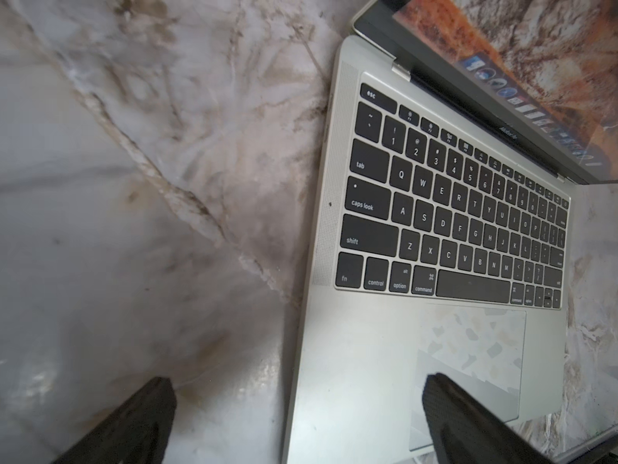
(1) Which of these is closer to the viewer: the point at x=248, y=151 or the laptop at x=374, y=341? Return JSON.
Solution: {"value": "point at x=248, y=151"}
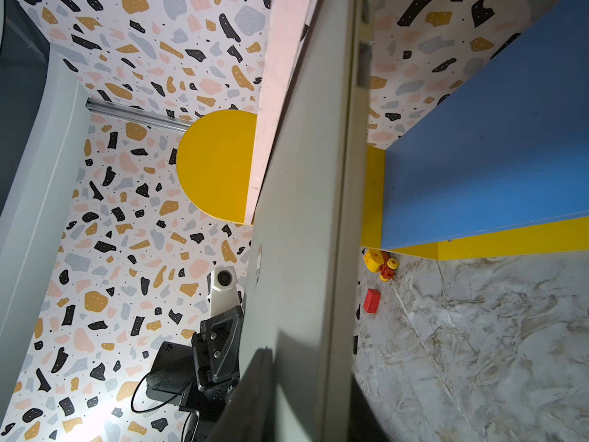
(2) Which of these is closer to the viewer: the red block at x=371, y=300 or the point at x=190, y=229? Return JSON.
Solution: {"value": "red block at x=371, y=300"}
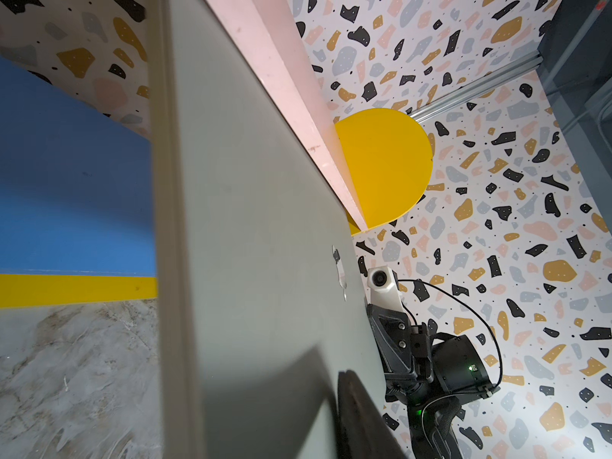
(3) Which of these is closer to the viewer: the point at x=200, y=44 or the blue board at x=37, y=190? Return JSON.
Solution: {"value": "point at x=200, y=44"}
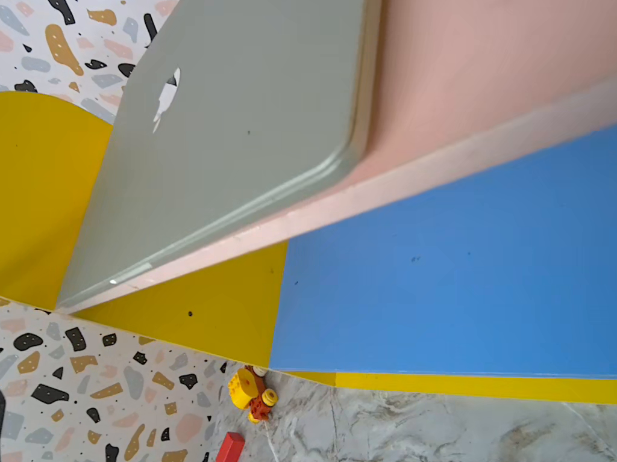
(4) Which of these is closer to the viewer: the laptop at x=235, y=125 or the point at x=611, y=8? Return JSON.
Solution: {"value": "point at x=611, y=8"}
